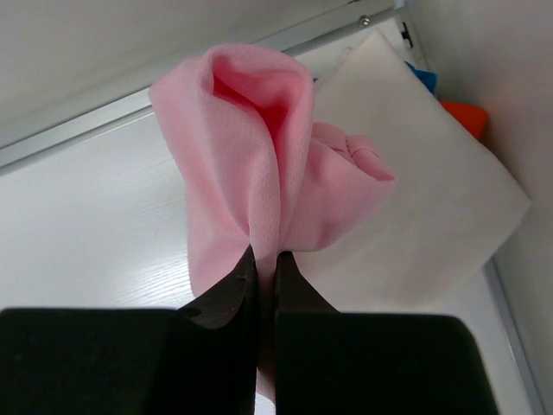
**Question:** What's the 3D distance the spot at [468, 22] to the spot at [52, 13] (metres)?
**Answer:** 0.312 metres.

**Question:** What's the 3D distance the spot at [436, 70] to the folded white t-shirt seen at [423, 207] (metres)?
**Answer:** 0.170 metres.

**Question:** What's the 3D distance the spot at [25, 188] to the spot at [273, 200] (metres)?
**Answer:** 0.432 metres.

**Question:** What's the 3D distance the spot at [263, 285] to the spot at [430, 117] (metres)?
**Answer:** 0.217 metres.

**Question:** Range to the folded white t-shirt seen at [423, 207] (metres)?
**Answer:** 0.264 metres.

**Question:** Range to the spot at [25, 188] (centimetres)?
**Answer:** 41.4 centimetres.

